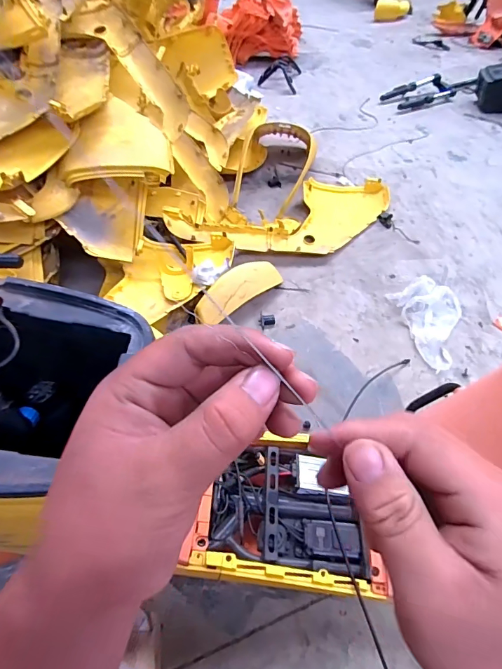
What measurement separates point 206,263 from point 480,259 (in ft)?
2.991

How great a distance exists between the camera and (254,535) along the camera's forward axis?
0.725 meters

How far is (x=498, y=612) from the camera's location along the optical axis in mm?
138

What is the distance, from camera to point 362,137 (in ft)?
5.955

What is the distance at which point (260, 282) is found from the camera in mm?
1207

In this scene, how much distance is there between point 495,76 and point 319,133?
0.841 m

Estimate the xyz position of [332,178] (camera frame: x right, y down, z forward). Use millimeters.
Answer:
(331, -634, 1651)

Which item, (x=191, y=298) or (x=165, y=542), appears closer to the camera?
(x=165, y=542)

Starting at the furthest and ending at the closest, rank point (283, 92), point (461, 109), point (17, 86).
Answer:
point (283, 92)
point (461, 109)
point (17, 86)

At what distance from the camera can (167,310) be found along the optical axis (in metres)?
1.108

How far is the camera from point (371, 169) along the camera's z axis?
168.6cm

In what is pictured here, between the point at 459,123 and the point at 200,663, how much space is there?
2245mm

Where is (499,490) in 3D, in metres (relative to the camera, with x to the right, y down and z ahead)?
(0.094, 0.059, 0.152)

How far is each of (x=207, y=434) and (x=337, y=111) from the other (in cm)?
218.9

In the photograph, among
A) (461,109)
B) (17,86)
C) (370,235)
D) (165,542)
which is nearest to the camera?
(165,542)

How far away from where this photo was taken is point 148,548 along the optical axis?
5.69 inches

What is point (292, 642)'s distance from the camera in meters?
0.712

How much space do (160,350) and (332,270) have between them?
121.5 centimetres

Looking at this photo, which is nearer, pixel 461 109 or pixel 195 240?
pixel 195 240

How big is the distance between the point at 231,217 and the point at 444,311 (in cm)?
76.6

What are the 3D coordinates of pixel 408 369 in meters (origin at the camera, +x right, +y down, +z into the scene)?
(0.422, 0.095, 1.084)

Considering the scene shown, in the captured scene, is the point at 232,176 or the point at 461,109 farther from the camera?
the point at 461,109

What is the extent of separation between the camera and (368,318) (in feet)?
3.889
